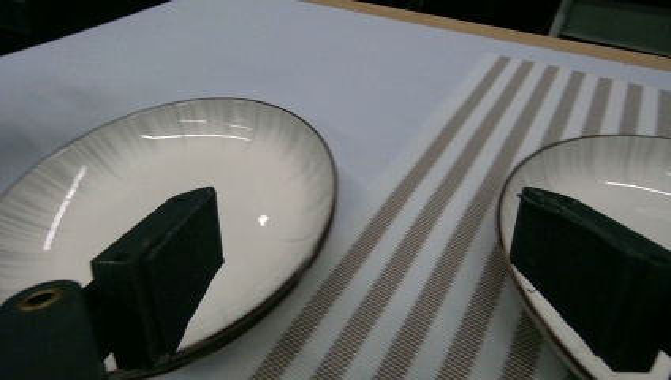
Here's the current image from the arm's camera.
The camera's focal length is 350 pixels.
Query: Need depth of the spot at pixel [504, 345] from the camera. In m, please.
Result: 0.154 m
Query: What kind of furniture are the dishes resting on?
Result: Table
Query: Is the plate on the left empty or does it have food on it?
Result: Empty
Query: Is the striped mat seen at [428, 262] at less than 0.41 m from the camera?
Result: yes
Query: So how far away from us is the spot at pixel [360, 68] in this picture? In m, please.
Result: 0.348 m
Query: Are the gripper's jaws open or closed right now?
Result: Open
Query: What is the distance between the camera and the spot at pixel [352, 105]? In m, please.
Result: 0.301 m
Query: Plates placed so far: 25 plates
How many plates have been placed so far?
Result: So far, 25 plates have been placed.
